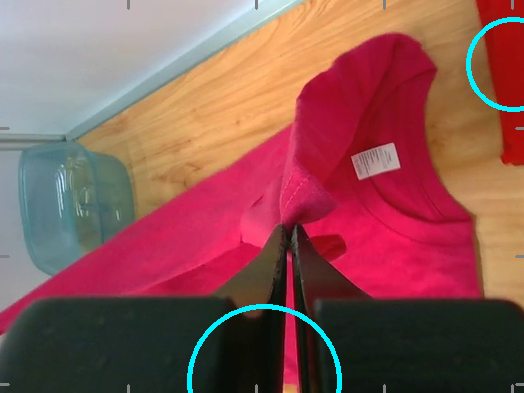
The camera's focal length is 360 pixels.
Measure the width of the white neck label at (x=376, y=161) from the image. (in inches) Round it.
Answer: 1 in
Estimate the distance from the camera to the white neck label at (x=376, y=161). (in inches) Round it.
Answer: 13 in
